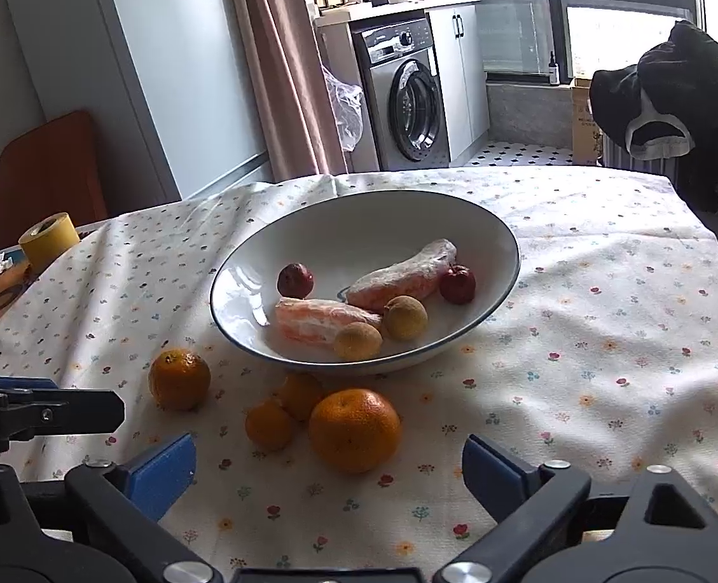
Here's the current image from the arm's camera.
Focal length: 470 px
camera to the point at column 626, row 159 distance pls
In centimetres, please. approximately 104.2 centimeters
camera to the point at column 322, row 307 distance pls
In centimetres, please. approximately 29.5 centimeters
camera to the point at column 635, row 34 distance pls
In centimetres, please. approximately 204.2 centimeters
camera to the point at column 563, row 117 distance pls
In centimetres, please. approximately 238.8 centimeters
